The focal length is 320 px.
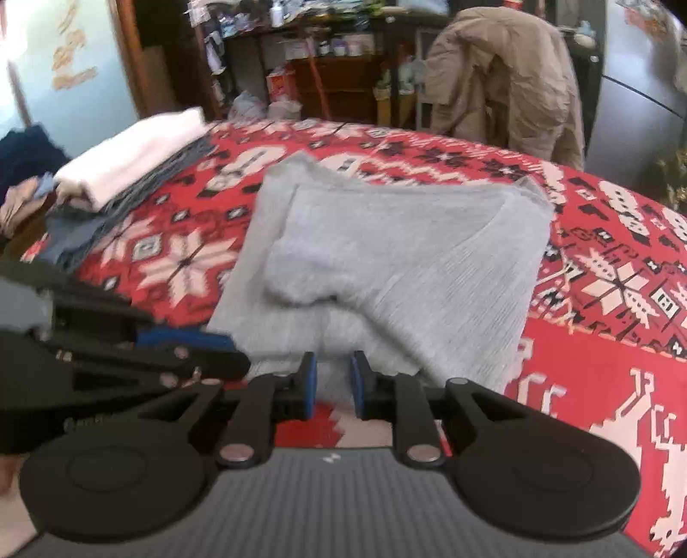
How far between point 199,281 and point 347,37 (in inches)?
69.69

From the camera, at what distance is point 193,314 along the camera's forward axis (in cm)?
21.9

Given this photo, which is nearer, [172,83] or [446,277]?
[446,277]

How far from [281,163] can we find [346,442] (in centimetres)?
28.1

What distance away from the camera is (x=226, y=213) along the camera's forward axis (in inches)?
12.20

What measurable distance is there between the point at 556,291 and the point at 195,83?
2.805 m

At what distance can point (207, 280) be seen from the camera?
0.798ft

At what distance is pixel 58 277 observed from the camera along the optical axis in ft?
0.417

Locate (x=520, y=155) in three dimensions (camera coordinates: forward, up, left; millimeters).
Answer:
(370, 181, -270)

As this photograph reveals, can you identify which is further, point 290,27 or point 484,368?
point 290,27

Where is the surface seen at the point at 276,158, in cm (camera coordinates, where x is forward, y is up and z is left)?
(39.5, 16.4, 7.1)

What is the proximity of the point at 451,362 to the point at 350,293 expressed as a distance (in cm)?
7.2

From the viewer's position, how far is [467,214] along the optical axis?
0.758 ft

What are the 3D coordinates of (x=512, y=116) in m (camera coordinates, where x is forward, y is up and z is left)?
(0.765, 0.511, -0.559)

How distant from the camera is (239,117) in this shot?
186.6 centimetres

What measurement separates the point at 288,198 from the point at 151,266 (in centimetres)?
14.2

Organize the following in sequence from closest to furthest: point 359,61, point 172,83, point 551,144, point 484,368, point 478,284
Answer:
1. point 484,368
2. point 478,284
3. point 551,144
4. point 359,61
5. point 172,83

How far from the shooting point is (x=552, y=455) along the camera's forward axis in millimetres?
46

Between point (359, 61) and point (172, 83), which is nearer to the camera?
point (359, 61)

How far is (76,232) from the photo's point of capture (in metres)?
0.283

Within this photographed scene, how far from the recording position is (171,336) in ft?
0.461

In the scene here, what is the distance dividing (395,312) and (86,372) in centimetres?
15.5

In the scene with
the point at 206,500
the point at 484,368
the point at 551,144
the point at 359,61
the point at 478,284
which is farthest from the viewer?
the point at 359,61
